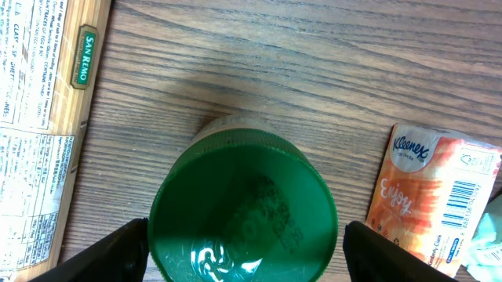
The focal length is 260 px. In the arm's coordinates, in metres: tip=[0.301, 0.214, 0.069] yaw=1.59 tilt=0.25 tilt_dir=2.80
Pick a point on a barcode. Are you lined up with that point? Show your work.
Barcode: pixel (463, 190)
Where the gripper would land: (248, 233)
Error right in the image ≈ 0.107 m
Error up in the image ≈ 0.005 m
Image right, in the arm's axes = (cos(yaw), sin(yaw)) = (cos(1.59), sin(1.59)) = (-0.019, 1.000)
Image up, in the arm's axes = (-sin(yaw), cos(yaw)) = (-1.000, -0.019)
Move = error right * image right + error up * image up = 0.107 * (-0.019, 1.000) + 0.005 * (-1.000, -0.019) = (-0.007, 0.107) m
Target = tip + move = (0.301, 0.214) + (-0.007, 0.107) = (0.294, 0.321) m
Length of the move = sqrt((-0.007)^2 + 0.107^2) = 0.107 m
Lined up (within 0.02 m)? 0.107 >= 0.02, so no
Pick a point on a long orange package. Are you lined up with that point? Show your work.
Long orange package: pixel (440, 167)
Where the gripper would land: (248, 233)
Error right in the image ≈ 0.098 m
Error up in the image ≈ 0.015 m
Image right, in the arm's axes = (cos(yaw), sin(yaw)) = (cos(1.59), sin(1.59)) = (-0.019, 1.000)
Image up, in the arm's axes = (-sin(yaw), cos(yaw)) = (-1.000, -0.019)
Move = error right * image right + error up * image up = 0.098 * (-0.019, 1.000) + 0.015 * (-1.000, -0.019) = (-0.017, 0.098) m
Target = tip + move = (0.301, 0.214) + (-0.017, 0.098) = (0.284, 0.312) m
Length of the move = sqrt((-0.017)^2 + 0.098^2) = 0.099 m
Lined up (within 0.02 m)? 0.099 >= 0.02, so no
